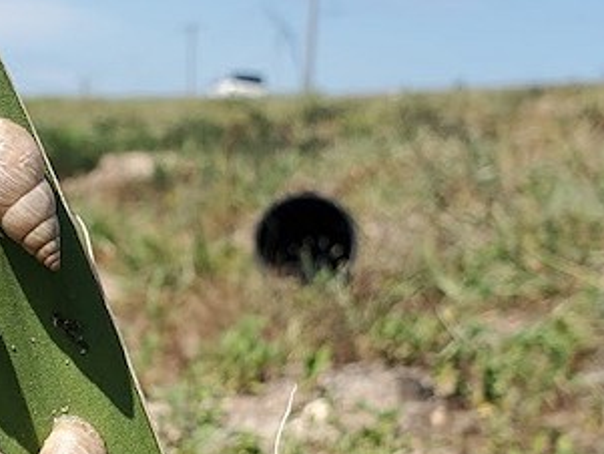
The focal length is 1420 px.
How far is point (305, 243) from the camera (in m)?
3.687
